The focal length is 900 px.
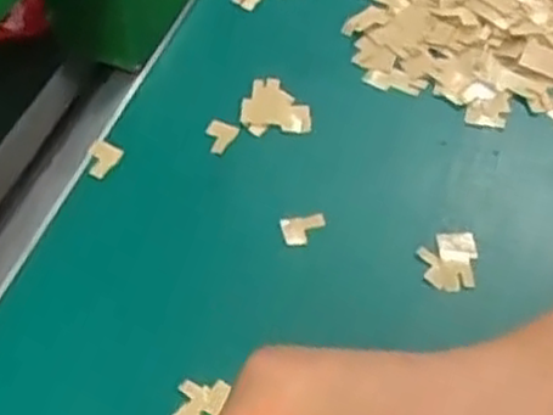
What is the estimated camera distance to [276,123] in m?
0.402

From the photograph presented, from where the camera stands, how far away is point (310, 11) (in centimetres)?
45.5

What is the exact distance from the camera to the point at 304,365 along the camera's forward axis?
0.253 m

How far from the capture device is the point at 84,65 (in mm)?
432

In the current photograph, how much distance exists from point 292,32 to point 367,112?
0.212 ft

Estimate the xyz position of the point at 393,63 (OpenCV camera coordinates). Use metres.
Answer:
(0.055, -0.068, 0.428)

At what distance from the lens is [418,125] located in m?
0.401

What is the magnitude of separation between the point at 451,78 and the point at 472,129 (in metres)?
0.033

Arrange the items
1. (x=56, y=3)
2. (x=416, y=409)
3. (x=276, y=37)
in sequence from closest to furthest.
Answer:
(x=416, y=409) → (x=56, y=3) → (x=276, y=37)

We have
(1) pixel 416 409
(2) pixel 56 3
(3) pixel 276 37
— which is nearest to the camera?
(1) pixel 416 409

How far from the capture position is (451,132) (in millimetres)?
398

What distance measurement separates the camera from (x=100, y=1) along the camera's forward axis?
39.6 centimetres

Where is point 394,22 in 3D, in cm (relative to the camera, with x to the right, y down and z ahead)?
(5.8, -9.0, 44.2)

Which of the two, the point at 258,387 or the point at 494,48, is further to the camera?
the point at 494,48

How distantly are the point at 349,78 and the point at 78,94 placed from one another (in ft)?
0.424

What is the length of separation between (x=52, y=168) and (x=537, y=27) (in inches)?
9.37

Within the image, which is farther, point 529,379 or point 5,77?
point 5,77

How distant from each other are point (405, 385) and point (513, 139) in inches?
7.23

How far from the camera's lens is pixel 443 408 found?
246 mm

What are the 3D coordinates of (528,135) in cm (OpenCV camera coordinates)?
(11.2, -3.2, 39.9)

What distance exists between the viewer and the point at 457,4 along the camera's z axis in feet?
1.465

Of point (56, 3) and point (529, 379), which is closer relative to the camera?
point (529, 379)
